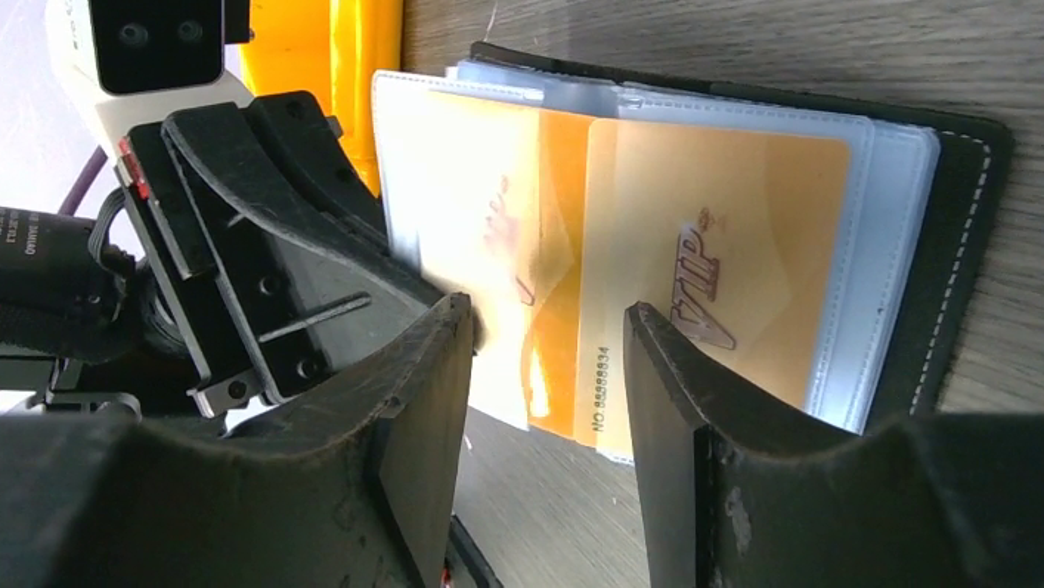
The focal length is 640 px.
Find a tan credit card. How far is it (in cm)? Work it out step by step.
Location: (711, 226)
Edges: (581, 285), (823, 305)
Span in pixels = sqrt((823 - 581)^2 + (305 - 285)^2) = 243 px
Actual span ≈ 5.4 cm
Distance = focal length * actual span / span in pixels = 640 * 5.4 / 243 = 14.2 cm
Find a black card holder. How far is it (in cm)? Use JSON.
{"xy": [976, 141], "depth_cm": 11.6}
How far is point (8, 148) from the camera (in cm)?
59.3
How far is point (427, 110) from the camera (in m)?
0.161
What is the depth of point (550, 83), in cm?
14.8
